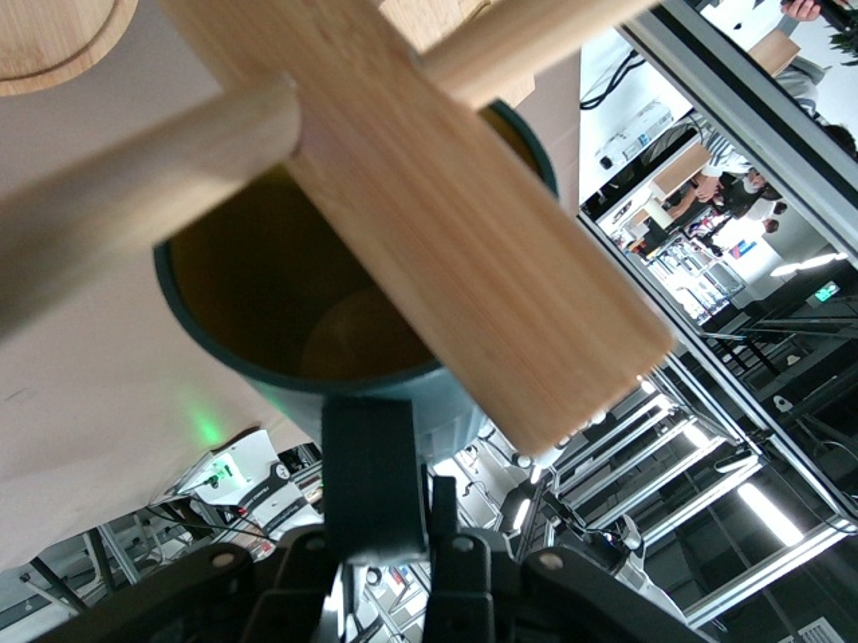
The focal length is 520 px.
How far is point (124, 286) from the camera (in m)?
0.467
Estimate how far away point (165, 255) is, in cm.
10.4
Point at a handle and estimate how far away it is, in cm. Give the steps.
Location: (73, 227)
Edges: (109, 150), (162, 238)
Size in pixels = sqrt((162 - 109)^2 + (238 - 150)^2) = 103 px
Physical size ≈ 1.8 cm
Depth = focal length * physical size / size in pixels = 520 * 1.8 / 103 = 9.1 cm
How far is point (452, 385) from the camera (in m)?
0.106
